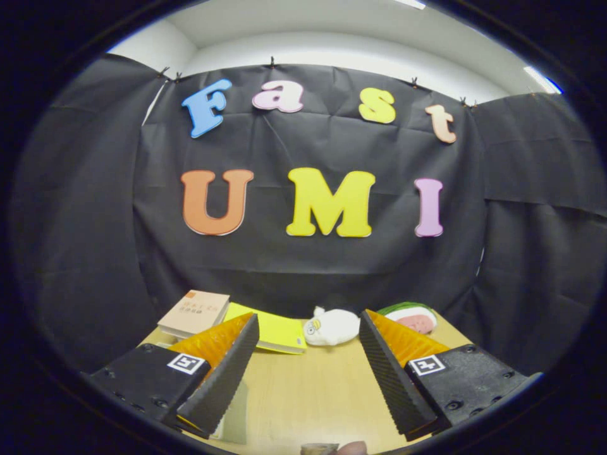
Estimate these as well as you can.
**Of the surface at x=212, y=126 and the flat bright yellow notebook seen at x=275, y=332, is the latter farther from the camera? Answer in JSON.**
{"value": false}

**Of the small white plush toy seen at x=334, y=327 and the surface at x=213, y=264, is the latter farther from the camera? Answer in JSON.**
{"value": true}

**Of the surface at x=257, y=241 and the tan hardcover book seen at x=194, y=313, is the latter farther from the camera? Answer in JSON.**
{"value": false}

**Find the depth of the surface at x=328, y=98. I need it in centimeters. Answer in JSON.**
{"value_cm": 77.3}

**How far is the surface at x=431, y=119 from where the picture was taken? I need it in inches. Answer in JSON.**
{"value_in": 30.6}

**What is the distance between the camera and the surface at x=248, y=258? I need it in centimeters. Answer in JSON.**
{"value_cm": 79.9}

